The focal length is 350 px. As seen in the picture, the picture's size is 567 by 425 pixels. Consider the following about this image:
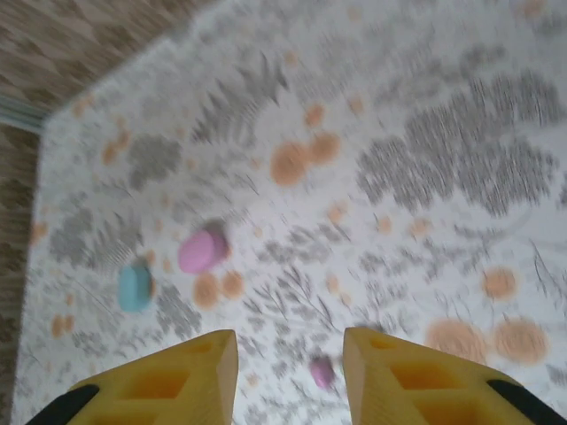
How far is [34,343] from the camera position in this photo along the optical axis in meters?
0.611

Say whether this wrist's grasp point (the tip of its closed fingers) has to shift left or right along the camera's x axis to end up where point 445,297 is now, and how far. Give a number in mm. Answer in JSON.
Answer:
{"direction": "right", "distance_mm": 118}

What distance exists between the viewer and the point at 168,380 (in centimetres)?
7.2

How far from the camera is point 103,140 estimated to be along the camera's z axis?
591 millimetres

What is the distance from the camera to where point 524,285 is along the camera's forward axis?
0.760 ft

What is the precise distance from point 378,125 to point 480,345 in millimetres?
193

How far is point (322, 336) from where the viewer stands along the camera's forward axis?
307 millimetres

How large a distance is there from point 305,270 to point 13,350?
0.719 meters

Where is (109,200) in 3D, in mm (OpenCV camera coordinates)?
(-281, -19, 548)

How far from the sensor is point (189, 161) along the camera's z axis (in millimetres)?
450

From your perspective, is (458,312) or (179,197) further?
(179,197)

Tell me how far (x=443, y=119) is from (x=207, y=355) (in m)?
0.271

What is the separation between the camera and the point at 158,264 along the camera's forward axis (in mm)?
453

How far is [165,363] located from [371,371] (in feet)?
0.138

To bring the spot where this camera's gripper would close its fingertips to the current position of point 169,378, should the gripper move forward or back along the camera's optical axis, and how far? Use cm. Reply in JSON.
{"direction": "back", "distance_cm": 2.2}

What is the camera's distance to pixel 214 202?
41.1 centimetres

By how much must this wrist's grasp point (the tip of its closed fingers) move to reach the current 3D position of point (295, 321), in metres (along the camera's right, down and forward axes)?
(0.008, 0.067, 0.231)

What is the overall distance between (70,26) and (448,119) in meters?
0.606

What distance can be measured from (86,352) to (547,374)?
56.5 cm

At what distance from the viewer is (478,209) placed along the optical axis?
25.4cm

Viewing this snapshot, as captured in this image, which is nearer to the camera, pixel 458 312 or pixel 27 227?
pixel 458 312

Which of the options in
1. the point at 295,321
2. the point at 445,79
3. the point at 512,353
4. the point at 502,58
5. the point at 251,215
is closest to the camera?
the point at 512,353

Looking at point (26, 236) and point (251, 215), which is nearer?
point (251, 215)

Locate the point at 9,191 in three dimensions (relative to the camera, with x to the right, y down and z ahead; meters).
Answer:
(-0.599, -0.044, 0.740)

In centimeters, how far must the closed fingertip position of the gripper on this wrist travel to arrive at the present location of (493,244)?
21.2

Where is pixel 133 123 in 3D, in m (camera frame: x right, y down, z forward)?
(-0.241, -0.140, 0.543)

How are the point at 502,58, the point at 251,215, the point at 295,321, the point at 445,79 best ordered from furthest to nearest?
the point at 251,215 > the point at 295,321 > the point at 445,79 > the point at 502,58
